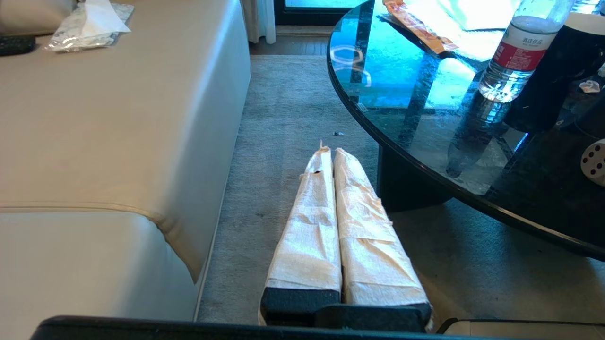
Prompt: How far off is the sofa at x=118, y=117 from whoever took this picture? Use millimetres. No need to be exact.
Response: 495 millimeters

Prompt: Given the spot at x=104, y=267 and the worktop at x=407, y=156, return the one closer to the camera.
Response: The spot at x=104, y=267

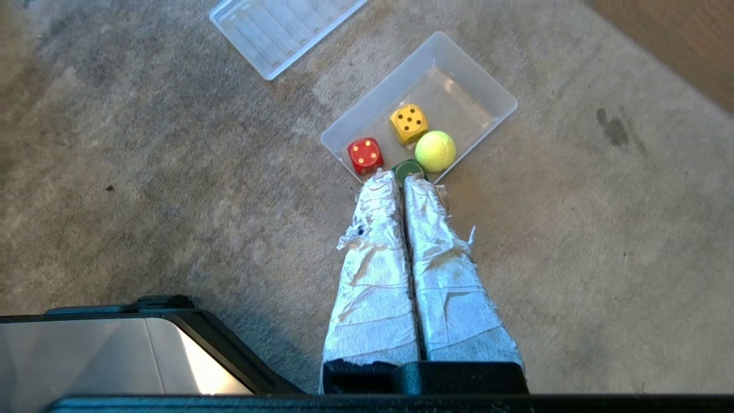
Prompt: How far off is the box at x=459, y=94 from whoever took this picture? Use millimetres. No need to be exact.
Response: 653 millimeters

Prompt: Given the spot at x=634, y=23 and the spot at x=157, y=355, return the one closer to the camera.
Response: The spot at x=157, y=355

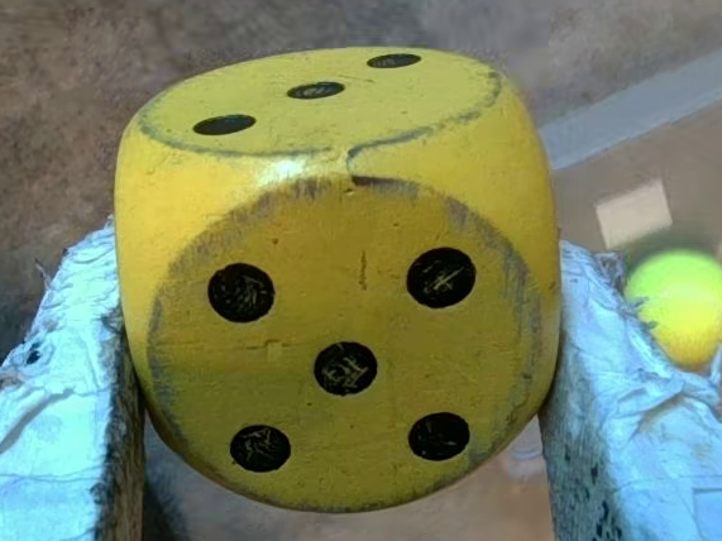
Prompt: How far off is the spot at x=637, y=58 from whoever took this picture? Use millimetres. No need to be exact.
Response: 474 millimeters

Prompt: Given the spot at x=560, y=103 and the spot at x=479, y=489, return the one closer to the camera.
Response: The spot at x=560, y=103

